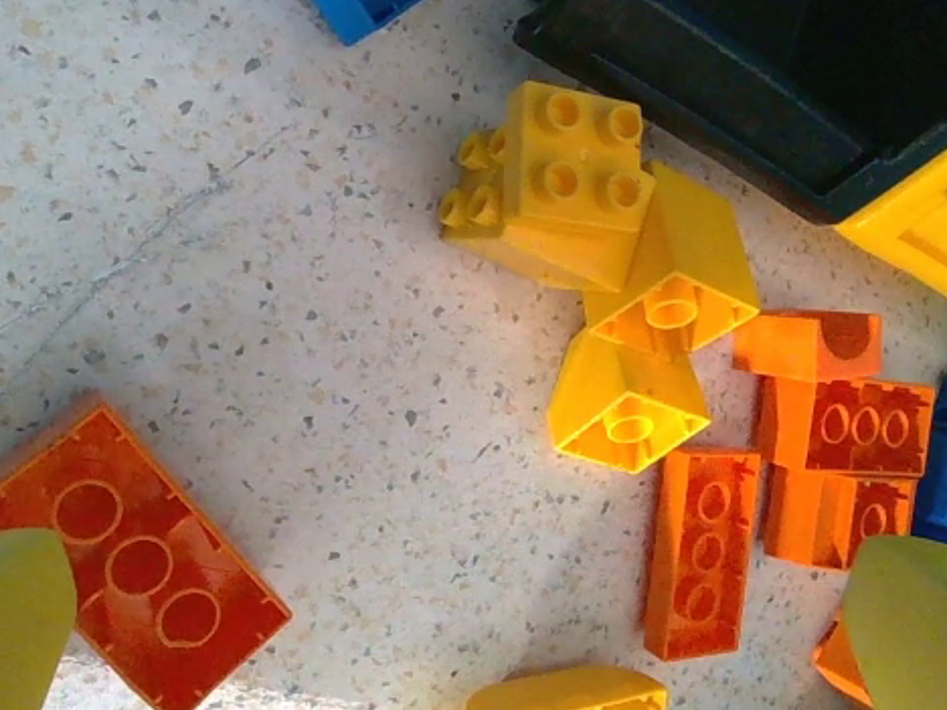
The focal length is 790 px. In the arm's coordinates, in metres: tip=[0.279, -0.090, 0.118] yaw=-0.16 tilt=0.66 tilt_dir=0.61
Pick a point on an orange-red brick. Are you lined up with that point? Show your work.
Orange-red brick: pixel (132, 559)
Going straight down, the gripper lands at: (237, 415)
Gap right in the image ≈ -0.027 m
Gap up in the image ≈ -0.024 m
Image right, in the arm's axes = (cos(yaw), sin(yaw)) = (cos(-0.16), sin(-0.16)) = (0.987, -0.159)
Image up, in the arm's axes = (-sin(yaw), cos(yaw)) = (0.159, 0.987)
Move = gap right * image right + gap up * image up = -0.027 * (0.987, -0.159) + (-0.024) * (0.159, 0.987) = (-0.030, -0.019) m
Target = tip + move = (0.279, -0.090) + (-0.030, -0.019) = (0.249, -0.109) m
Distance to move = sqrt((-0.030)^2 + (-0.019)^2) = 0.036 m
Lined up (within 0.02 m)? 0.036 >= 0.02, so no
